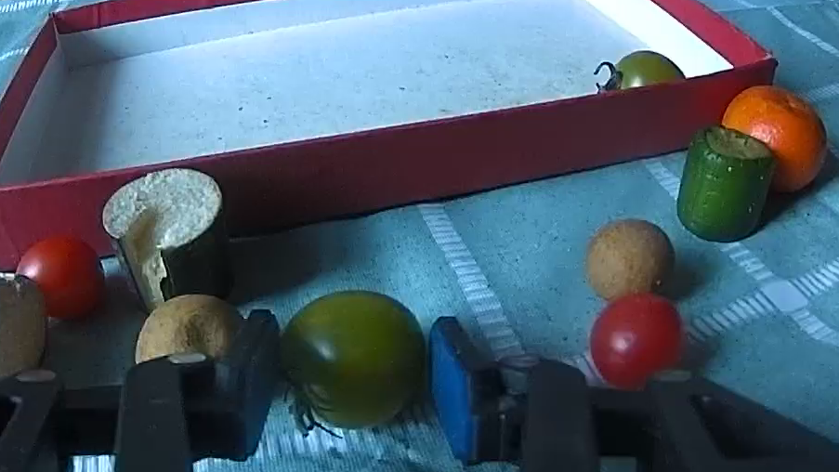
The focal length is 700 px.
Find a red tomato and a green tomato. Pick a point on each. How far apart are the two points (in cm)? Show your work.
Red tomato: at (638, 330), depth ≈ 15.1 cm
Green tomato: at (355, 347), depth ≈ 14.0 cm
Difference across the image ≈ 6.7 cm
Depth difference = 15.1 - 14.0 = 1.1 cm
Straight-line distance = sqrt(difference across the image^2 + depth difference^2) = sqrt(6.7^2 + 1.1^2) = 6.8 cm
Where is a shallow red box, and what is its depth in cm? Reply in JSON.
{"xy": [349, 86], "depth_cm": 30.9}
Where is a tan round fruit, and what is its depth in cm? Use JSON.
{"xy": [628, 259], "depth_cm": 17.7}
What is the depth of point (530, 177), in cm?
23.9
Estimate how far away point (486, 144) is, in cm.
22.4
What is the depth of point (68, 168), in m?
0.267
